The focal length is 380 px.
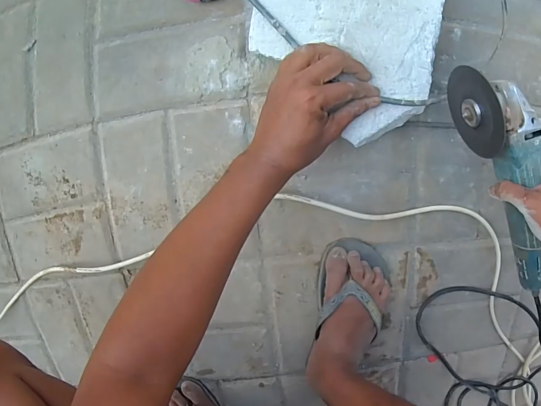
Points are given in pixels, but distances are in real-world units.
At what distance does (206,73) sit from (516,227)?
0.409 metres

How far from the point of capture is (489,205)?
50.0cm

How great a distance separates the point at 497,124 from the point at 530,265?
180 millimetres

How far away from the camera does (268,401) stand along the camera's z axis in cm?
60.3

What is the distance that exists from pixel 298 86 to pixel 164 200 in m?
0.253

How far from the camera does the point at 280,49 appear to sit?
383mm

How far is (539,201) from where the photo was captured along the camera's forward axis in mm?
304

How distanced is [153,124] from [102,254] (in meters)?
0.201

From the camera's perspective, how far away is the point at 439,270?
1.712 ft

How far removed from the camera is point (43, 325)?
1.877ft

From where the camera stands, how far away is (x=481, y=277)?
520mm

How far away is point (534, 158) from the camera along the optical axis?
31.3 cm

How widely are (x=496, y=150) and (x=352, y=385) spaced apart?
318 mm

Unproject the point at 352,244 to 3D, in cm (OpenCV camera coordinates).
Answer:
(11.1, 5.5, 50.6)

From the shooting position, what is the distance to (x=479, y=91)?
0.311 meters

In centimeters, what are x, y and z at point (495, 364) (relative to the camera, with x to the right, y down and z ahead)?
(41.8, 30.2, 58.5)

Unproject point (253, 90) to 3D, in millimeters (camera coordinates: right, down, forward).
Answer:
(-27, -141, 470)
